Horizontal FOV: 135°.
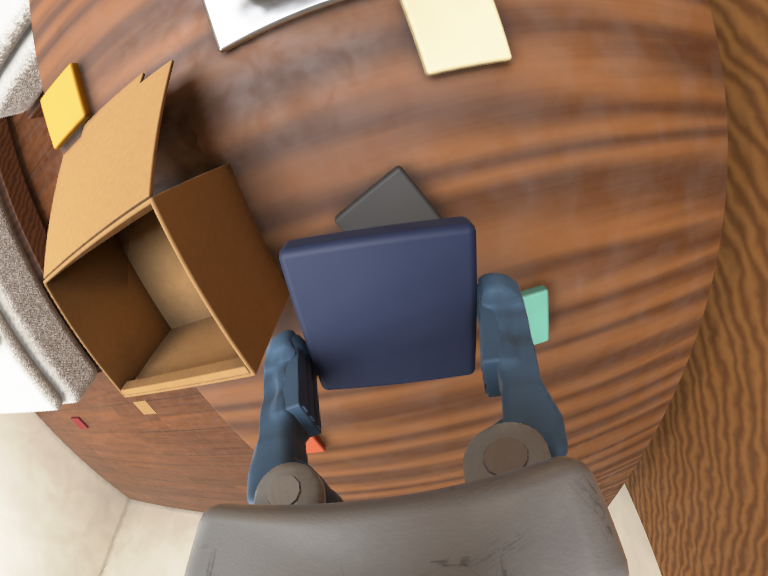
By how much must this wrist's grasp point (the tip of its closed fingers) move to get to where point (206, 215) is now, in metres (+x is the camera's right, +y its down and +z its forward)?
(-0.110, -0.059, 0.052)

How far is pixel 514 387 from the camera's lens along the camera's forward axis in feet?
0.236

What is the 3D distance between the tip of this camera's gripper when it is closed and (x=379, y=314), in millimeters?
17

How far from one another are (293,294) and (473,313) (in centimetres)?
6.0

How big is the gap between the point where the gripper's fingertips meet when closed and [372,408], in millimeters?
256

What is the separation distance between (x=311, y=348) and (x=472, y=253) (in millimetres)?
65

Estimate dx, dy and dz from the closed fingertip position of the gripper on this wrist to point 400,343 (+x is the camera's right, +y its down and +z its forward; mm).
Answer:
(3, 5, -9)

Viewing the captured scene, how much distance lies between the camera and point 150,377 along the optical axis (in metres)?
0.205

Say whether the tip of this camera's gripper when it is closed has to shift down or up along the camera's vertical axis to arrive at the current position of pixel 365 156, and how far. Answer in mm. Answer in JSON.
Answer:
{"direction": "up", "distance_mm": 108}

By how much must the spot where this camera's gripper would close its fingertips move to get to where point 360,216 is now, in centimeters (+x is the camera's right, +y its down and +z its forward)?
(-1.9, -6.6, 10.6)

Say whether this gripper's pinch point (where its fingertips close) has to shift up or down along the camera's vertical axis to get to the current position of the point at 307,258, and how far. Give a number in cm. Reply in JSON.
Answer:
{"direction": "up", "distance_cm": 2.4}

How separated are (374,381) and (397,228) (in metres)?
0.060

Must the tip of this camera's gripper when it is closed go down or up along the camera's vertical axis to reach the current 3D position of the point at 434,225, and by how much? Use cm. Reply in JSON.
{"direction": "up", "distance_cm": 3.3}

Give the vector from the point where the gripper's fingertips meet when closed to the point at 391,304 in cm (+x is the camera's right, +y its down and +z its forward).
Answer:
(0.0, -0.9, -1.7)

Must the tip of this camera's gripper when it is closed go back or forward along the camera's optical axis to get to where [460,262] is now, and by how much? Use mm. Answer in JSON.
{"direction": "back", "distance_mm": 24}

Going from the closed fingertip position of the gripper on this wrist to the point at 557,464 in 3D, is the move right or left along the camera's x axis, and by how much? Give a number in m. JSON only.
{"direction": "right", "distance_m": 0.023}

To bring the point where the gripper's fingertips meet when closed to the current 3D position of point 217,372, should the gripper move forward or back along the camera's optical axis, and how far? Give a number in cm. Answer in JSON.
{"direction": "forward", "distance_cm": 6.3}

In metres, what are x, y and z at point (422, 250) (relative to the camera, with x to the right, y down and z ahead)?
(0.011, -0.011, 0.096)

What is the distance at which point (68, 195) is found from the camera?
154 millimetres

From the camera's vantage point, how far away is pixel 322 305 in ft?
0.345
